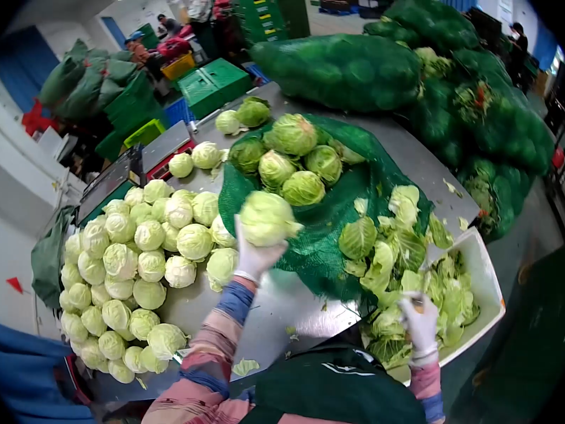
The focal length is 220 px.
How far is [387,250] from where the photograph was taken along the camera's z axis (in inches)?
22.47

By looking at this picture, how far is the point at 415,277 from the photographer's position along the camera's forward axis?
1.778 feet

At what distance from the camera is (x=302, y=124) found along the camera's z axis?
2.083ft

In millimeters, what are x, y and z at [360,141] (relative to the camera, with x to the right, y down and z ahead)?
(264, -239, 673)

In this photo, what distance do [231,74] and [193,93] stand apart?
0.287 metres

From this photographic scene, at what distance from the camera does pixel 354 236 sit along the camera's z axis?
0.667 meters

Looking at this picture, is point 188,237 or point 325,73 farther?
point 325,73

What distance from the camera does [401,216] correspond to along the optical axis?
2.006ft

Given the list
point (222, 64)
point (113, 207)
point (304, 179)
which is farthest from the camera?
point (222, 64)

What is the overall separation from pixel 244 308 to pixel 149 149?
1.055 metres

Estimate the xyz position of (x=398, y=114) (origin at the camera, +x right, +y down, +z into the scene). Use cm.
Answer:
(58.9, -49.6, 90.7)

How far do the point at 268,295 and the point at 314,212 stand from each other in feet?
1.045

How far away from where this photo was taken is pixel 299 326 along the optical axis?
1.916 ft

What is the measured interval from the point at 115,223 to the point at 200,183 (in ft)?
1.420

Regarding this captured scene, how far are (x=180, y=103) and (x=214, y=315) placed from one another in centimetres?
327.8

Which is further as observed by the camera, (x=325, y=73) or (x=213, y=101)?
(x=213, y=101)

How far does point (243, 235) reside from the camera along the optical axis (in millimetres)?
461

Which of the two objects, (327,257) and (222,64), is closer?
(327,257)

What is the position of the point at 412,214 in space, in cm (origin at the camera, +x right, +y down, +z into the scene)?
(40.9, 0.7, 59.5)

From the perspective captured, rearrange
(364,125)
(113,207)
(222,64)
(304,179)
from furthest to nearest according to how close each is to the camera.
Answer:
(222,64) → (364,125) → (113,207) → (304,179)

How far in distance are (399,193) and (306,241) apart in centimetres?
35.9

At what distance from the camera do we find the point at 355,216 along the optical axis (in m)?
0.709

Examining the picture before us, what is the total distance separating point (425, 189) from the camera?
69.3cm
